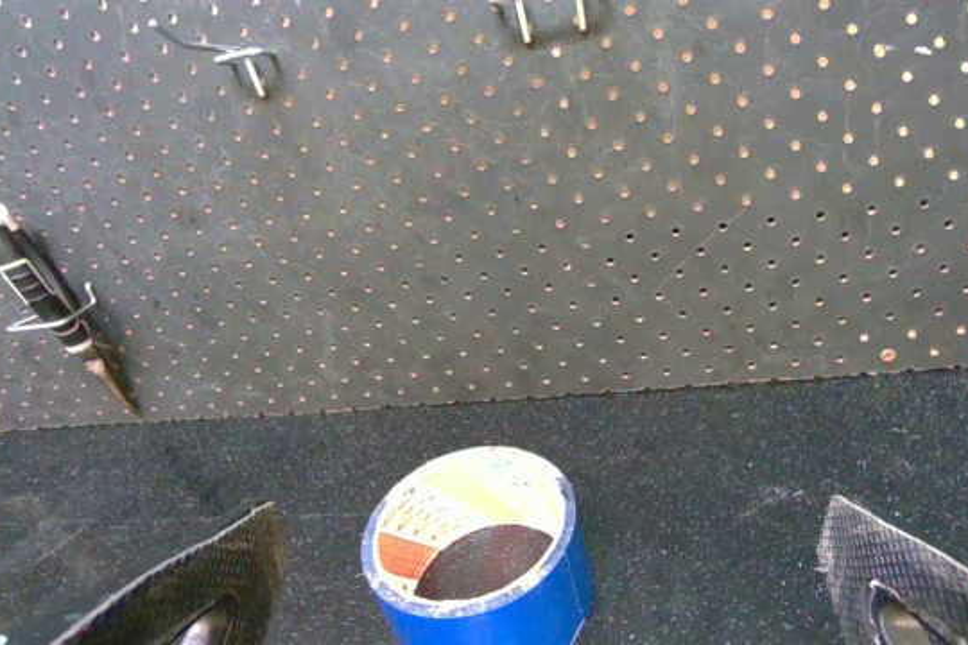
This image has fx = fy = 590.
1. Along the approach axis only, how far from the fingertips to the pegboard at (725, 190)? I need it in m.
Approximately 0.239 meters.
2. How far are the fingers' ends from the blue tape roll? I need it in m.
Approximately 0.136 meters.
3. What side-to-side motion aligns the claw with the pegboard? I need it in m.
0.087 meters to the right.
